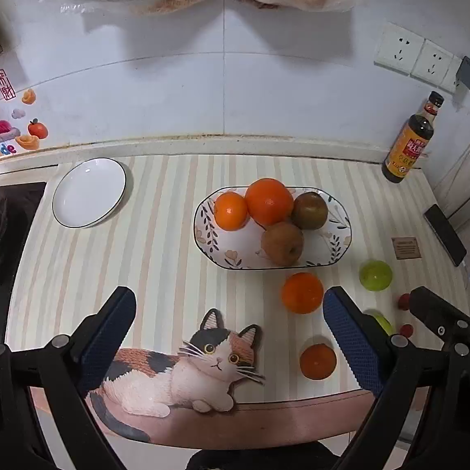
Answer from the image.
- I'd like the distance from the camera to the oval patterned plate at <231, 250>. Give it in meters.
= 0.413
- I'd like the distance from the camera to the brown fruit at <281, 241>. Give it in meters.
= 0.352
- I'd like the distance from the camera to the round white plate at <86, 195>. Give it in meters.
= 0.468
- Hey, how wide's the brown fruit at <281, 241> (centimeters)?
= 6.4
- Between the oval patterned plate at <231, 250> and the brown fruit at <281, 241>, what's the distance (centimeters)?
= 9.6
